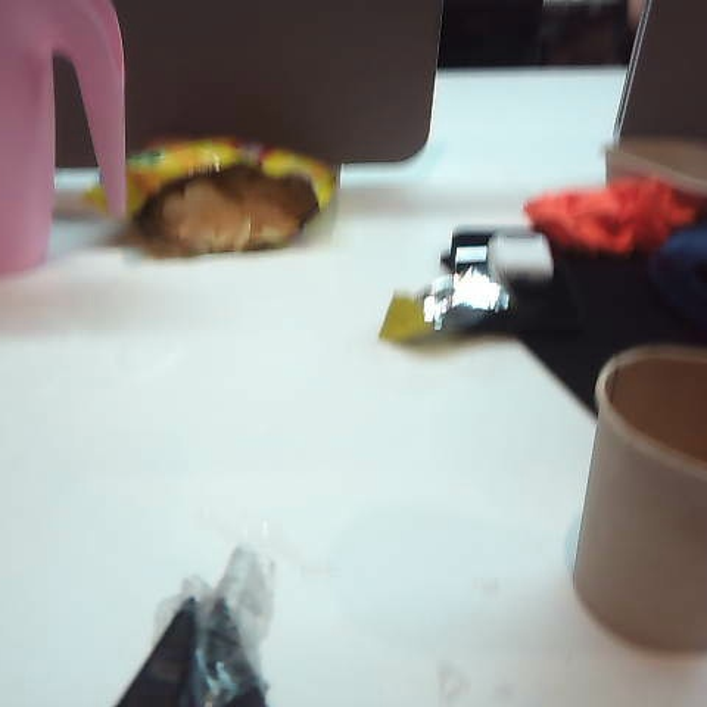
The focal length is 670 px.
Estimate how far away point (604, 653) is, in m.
0.242
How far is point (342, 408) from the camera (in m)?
0.376
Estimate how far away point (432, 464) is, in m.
0.333
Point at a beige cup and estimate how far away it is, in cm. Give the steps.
Pixel: (653, 553)
Edge pixels: (652, 346), (652, 645)
Size in pixels = 645 - 346 = 299 px
True size ≈ 10.8 cm
Depth = focal length × true size / size in pixels = 670 × 10.8 / 299 = 24.2 cm
